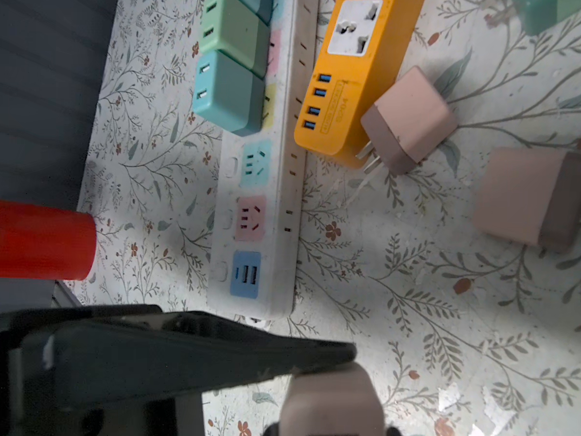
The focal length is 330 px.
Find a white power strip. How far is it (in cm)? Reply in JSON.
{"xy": [262, 164], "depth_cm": 26.1}
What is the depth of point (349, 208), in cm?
24.7
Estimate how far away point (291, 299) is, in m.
0.266
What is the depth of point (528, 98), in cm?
18.3
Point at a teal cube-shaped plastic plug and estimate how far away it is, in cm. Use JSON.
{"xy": [230, 89], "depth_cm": 24.0}
